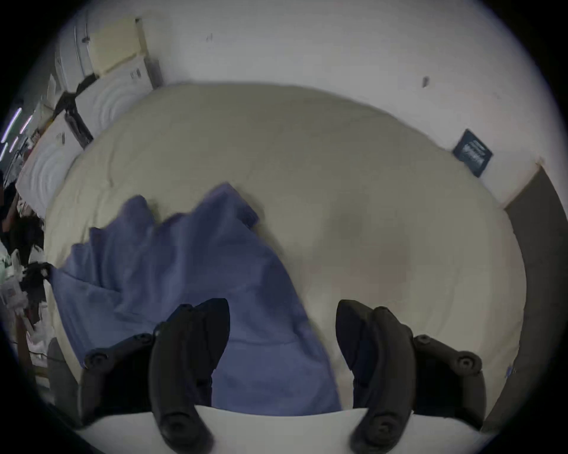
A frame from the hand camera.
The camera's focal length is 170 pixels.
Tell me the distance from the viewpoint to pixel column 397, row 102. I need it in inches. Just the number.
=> 15.7
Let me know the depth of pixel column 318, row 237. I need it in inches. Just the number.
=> 7.0
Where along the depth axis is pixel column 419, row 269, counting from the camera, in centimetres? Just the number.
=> 15.9
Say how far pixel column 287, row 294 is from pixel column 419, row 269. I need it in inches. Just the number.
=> 6.5
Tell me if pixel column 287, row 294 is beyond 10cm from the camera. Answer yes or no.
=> Yes.
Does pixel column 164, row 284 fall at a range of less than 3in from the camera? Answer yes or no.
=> No.
